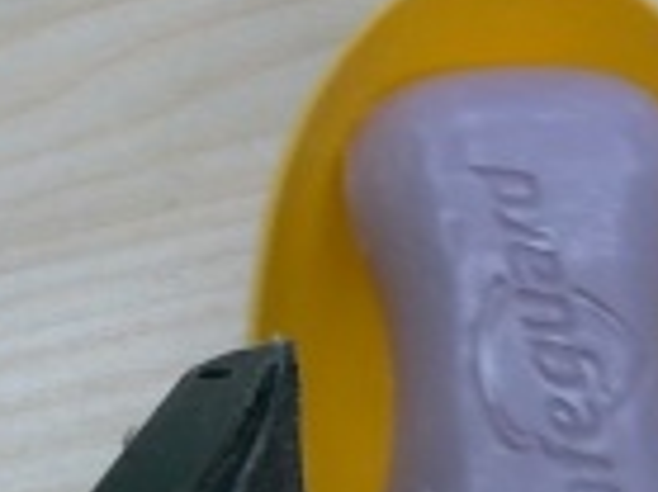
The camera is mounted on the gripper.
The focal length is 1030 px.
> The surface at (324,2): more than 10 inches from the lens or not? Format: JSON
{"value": false}
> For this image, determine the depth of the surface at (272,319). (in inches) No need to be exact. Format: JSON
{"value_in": 6}
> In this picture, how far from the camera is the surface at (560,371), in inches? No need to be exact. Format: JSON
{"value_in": 5}
